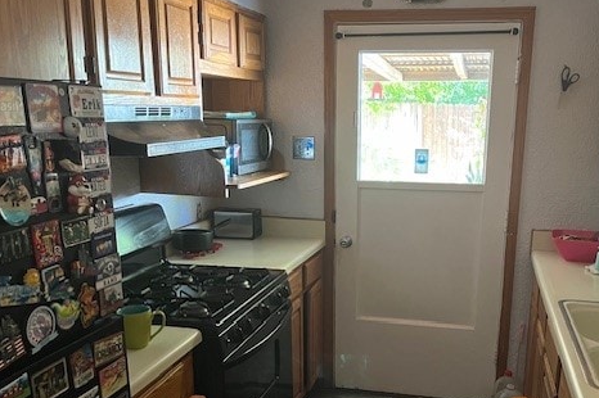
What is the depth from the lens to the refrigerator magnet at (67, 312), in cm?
132.7
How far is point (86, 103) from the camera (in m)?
1.366
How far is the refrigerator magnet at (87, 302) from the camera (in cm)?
139.6
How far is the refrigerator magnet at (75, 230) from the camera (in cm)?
134.3
